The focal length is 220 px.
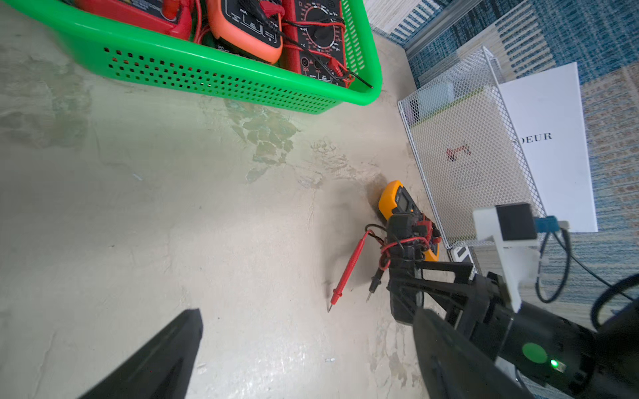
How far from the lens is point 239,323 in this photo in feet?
0.738

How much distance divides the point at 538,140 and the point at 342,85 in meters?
0.377

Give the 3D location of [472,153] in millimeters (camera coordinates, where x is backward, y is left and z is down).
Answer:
(-435, -320, -74)

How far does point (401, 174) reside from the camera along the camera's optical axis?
0.465 m

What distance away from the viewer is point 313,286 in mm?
283

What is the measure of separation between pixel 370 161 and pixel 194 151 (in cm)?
29.8

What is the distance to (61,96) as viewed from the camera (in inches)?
7.51

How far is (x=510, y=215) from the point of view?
0.214m

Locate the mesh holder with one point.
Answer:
(467, 156)

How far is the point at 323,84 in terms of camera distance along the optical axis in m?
0.239

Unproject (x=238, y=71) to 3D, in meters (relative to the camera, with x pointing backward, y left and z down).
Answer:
(-0.188, 0.059, -0.096)

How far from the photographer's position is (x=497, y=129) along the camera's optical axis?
1.318 ft

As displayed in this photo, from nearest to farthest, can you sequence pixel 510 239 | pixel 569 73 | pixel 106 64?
pixel 106 64
pixel 510 239
pixel 569 73

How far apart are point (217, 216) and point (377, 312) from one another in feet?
0.865

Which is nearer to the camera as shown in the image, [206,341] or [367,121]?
[206,341]

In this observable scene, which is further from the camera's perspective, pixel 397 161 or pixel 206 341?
pixel 397 161

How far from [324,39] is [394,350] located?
42.1 centimetres

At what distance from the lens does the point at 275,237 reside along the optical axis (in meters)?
0.270
